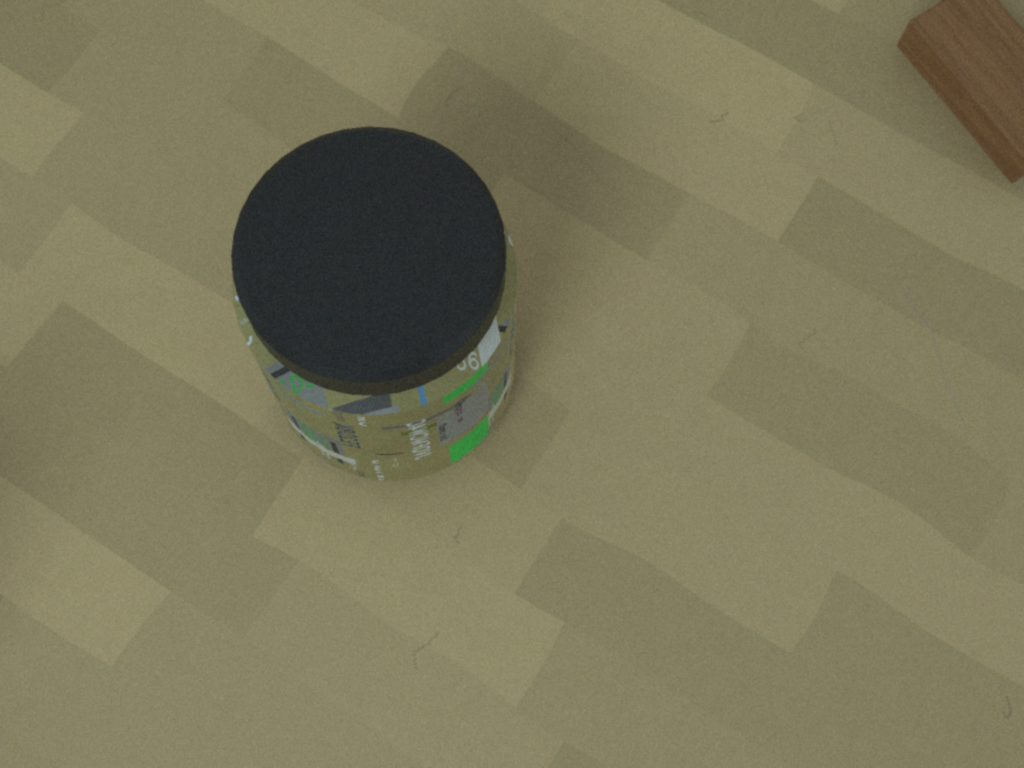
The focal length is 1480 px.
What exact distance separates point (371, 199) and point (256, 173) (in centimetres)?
12.1

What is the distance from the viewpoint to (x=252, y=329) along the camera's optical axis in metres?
0.368

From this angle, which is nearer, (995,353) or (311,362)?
(311,362)

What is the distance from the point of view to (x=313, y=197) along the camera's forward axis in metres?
0.360

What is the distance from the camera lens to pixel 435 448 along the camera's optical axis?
0.409 metres

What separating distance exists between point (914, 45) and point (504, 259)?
0.191 m

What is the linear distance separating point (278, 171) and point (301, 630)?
140 millimetres

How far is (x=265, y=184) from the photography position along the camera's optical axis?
36.1 centimetres

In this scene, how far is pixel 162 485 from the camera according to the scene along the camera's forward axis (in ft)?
1.442

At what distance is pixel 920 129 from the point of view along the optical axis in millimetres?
475

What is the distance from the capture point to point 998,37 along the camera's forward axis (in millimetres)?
466

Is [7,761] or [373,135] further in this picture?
[7,761]

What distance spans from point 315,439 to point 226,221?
3.62 inches

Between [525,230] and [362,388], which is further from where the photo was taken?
[525,230]

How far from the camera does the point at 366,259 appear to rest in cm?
35.5

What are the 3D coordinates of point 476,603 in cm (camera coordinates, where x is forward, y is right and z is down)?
(43.0, -1.0, 6.4)

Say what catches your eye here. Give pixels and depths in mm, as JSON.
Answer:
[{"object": "jar", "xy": [378, 300], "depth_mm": 352}]

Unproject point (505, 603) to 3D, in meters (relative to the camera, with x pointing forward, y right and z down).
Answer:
(0.430, -0.002, 0.064)
